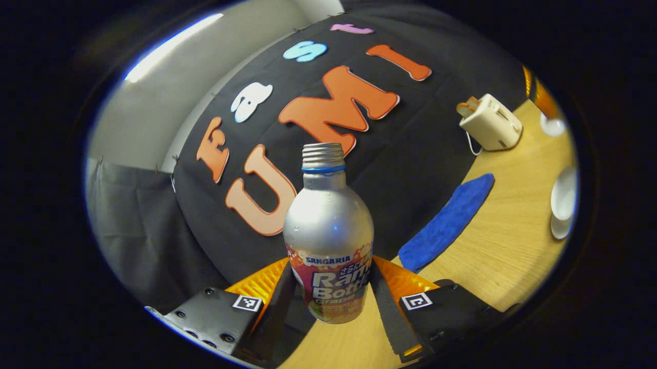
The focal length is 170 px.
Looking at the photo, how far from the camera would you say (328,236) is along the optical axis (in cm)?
8.7

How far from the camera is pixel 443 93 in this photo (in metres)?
0.41

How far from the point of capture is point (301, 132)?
1.709 ft

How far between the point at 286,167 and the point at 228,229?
1.298 feet

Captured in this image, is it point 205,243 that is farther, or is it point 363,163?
point 205,243

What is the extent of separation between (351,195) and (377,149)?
1.381 ft

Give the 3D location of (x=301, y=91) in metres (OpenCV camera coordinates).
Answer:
(-0.105, -0.435, 0.539)

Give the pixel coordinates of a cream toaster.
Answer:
(490, 123)

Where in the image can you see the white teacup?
[563, 197]

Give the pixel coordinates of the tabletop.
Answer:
(508, 241)

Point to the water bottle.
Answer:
[328,230]

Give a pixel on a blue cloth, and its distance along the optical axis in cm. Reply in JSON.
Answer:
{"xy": [447, 223], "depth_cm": 30.4}

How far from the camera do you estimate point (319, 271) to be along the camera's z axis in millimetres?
92

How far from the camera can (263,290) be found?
8.1 cm

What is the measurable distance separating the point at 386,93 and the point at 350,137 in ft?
0.84

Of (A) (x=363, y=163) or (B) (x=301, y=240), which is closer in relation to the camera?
(B) (x=301, y=240)

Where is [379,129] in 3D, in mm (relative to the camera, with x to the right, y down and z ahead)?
(165, -215, 478)

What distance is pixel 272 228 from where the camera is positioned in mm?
532

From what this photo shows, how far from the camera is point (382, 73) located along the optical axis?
49.6 centimetres

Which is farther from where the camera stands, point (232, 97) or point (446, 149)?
point (232, 97)

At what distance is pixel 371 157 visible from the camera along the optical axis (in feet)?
1.57

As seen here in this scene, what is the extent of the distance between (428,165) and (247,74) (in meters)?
1.00
